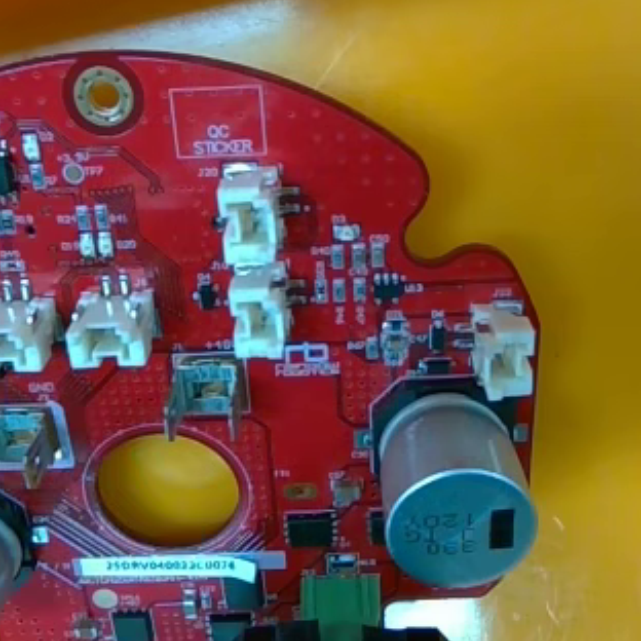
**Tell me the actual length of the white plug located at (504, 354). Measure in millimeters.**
10mm

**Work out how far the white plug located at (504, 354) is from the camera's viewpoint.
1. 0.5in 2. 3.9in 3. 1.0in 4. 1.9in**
2.

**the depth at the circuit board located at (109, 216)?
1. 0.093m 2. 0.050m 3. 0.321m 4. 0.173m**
1.

